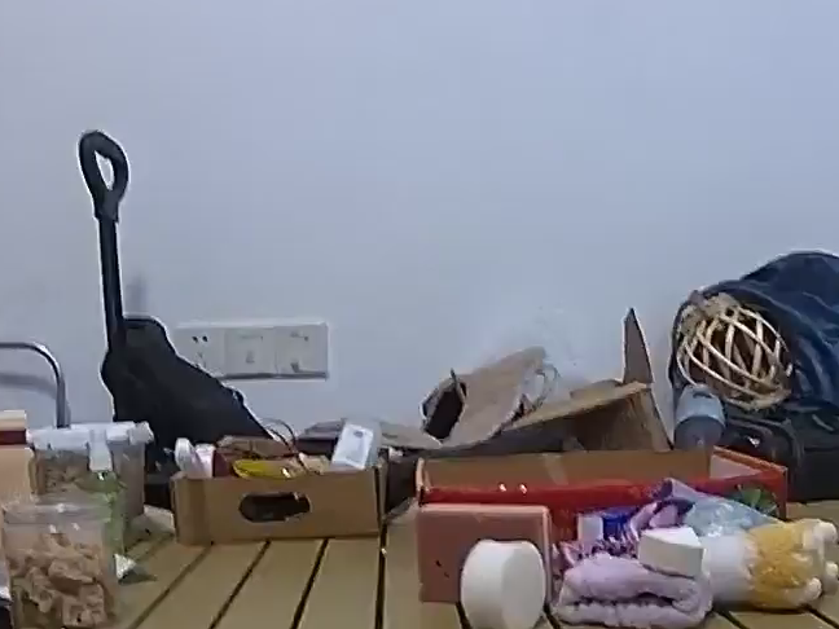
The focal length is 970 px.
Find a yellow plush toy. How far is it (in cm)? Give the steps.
Position in the image: (778, 564)
Opposite edges: (770, 523), (772, 608)
Size in pixels = √((772 - 770)² + (608 - 523)²) = 85 px
True size ≈ 5.9 cm
Distance = focal length × true size / size in pixels = 970 × 5.9 / 85 = 67.3 cm
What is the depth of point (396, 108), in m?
1.581
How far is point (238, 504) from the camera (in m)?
0.972
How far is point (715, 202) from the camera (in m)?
1.633
